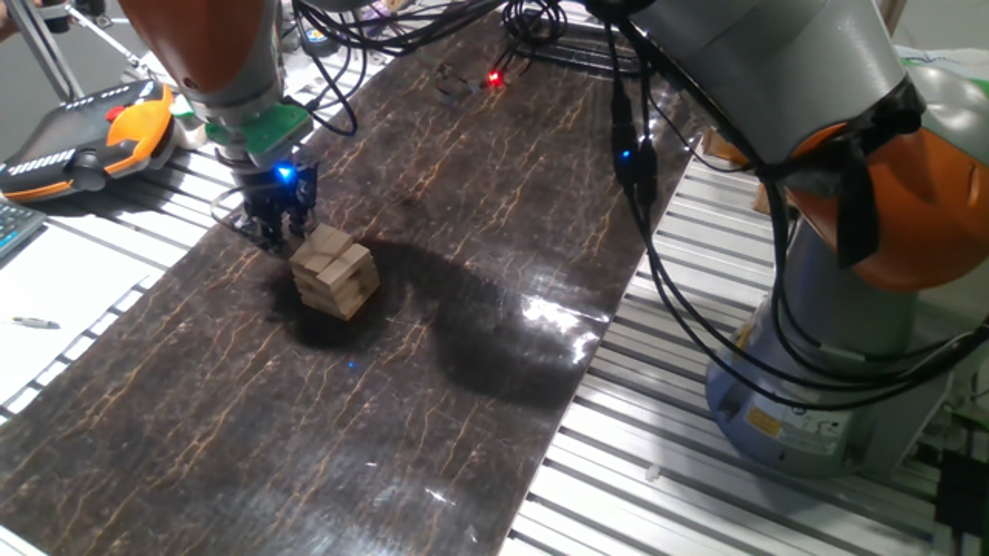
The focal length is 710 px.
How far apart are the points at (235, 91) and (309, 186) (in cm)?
22.7
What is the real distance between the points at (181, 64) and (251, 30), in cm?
7.4
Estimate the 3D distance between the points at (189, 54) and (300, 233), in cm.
34.0
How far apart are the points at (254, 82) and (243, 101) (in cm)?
2.3
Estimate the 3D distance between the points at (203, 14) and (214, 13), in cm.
1.0
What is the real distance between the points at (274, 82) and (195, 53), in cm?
9.9
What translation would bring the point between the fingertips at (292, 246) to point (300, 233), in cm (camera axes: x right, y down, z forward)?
1.2, -1.7, -0.4
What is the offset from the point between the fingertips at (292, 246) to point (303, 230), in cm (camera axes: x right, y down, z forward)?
1.8, -2.0, -1.1
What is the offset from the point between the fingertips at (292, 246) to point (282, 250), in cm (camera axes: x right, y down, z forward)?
-0.6, 0.7, -2.8
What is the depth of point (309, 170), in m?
0.93
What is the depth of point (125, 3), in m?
0.64
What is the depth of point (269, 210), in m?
0.89
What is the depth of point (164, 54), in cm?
67.4
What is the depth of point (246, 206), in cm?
87.1
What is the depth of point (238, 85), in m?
0.71
